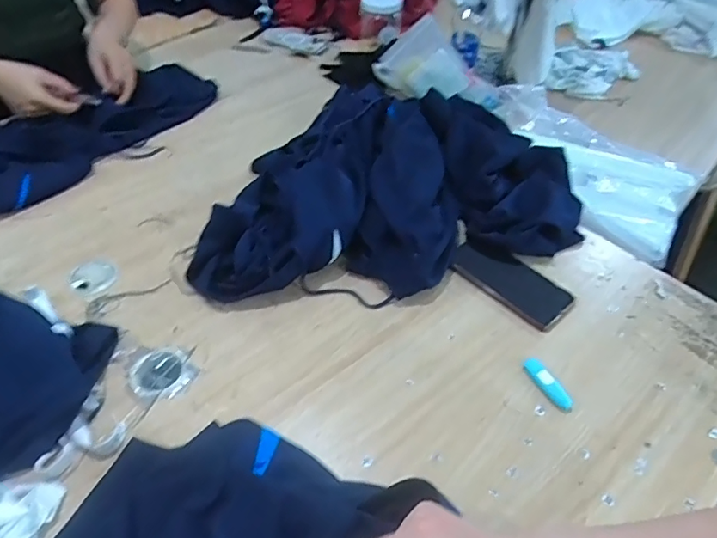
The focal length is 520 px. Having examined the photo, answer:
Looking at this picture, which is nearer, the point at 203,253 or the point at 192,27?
the point at 203,253

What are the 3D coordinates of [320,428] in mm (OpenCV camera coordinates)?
(-41, 170, 553)

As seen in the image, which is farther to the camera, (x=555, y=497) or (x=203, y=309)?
(x=203, y=309)

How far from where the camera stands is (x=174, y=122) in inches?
35.85

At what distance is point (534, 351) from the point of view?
2.021 feet

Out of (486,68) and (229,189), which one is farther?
(486,68)

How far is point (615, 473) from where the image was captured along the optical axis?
525 millimetres

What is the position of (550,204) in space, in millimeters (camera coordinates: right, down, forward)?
(269, -91, 728)

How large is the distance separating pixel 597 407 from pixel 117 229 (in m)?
0.68

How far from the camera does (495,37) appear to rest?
1131mm

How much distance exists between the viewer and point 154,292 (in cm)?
68.6

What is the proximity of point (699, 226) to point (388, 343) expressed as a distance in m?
0.96

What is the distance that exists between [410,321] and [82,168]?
1.936ft

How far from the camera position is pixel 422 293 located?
66.6cm

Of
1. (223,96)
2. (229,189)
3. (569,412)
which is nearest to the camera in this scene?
(569,412)

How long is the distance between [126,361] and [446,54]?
67.5cm

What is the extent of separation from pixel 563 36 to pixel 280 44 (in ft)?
2.25

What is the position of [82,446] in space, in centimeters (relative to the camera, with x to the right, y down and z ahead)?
(-28.3, 18.3, 53.4)

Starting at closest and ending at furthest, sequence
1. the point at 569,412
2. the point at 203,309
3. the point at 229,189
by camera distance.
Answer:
the point at 569,412
the point at 203,309
the point at 229,189

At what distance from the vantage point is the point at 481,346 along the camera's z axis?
630 millimetres

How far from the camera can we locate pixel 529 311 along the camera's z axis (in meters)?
0.66

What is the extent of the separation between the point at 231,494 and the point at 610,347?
46.7 cm

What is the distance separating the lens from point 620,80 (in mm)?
1093
